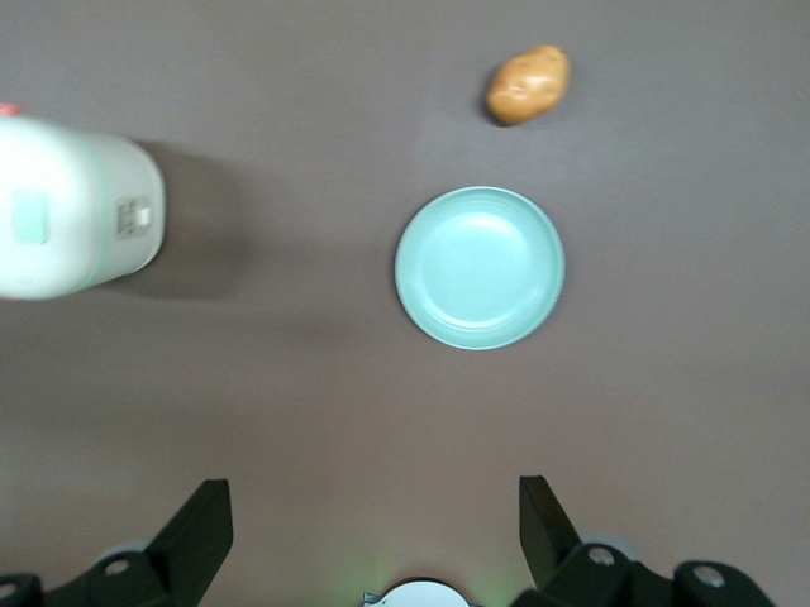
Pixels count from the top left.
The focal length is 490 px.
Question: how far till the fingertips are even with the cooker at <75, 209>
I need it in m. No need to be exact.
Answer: 0.28 m.

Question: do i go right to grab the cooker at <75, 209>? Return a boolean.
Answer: False

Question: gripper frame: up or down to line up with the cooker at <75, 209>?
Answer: Up.

